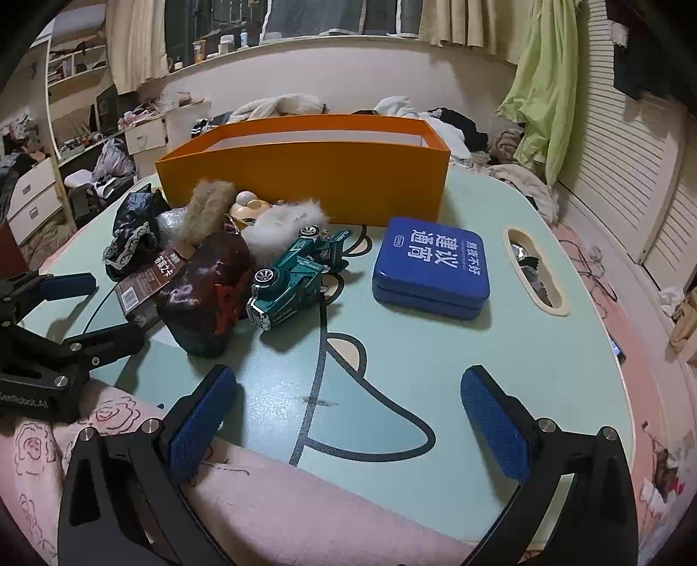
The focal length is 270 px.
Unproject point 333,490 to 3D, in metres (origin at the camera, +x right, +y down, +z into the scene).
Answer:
(-0.005, 0.067, 0.073)

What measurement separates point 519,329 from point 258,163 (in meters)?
0.199

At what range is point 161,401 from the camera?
97mm

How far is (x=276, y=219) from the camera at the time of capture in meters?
0.158

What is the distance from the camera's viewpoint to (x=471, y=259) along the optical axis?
13.8 cm

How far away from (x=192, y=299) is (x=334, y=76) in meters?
1.443

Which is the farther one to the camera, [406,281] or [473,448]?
[406,281]

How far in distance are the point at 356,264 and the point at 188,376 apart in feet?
0.388

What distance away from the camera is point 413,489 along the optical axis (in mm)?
77

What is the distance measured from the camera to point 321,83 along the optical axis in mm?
1065

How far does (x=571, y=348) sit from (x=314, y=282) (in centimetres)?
15.9

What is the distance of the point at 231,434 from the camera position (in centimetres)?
9.1

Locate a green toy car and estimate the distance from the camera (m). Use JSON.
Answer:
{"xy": [292, 279], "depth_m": 0.122}

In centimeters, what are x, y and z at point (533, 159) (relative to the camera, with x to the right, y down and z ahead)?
(68.0, -48.7, 71.4)

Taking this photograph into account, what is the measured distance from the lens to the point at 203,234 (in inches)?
6.06

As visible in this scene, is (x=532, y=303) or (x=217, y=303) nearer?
(x=217, y=303)

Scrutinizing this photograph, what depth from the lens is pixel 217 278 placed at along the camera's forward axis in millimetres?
110

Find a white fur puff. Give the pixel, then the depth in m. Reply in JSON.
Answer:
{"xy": [283, 222], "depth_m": 0.154}

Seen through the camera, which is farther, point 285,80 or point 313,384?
point 285,80
